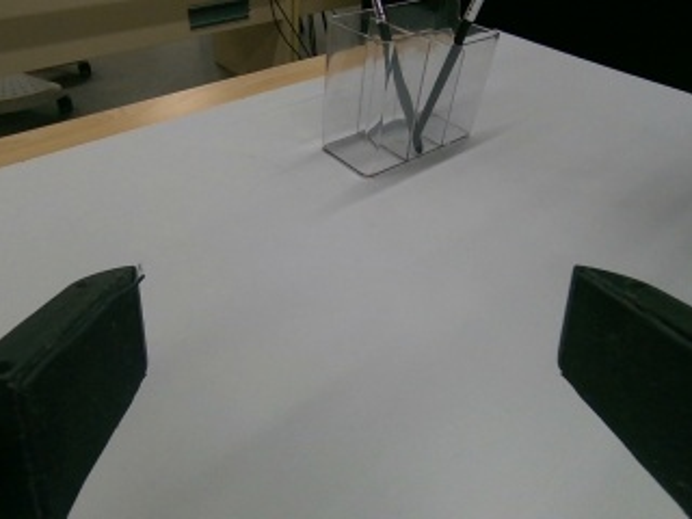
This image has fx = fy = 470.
[INFO] the spot at pixel (122, 27) depth value: 129.3cm
[INFO] the spot at pixel (435, 81) depth value: 34.6cm
[INFO] the spot at pixel (461, 494) depth value: 19.4cm
[INFO] the spot at pixel (321, 122) depth value: 42.8cm
[INFO] the spot at pixel (498, 314) depth value: 27.0cm
[INFO] the spot at pixel (416, 143) depth value: 37.5cm
